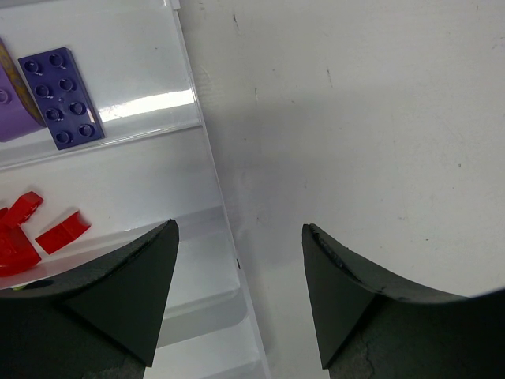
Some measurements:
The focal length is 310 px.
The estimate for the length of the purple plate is 64 mm.
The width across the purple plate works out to 33 mm.
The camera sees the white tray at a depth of 250 mm.
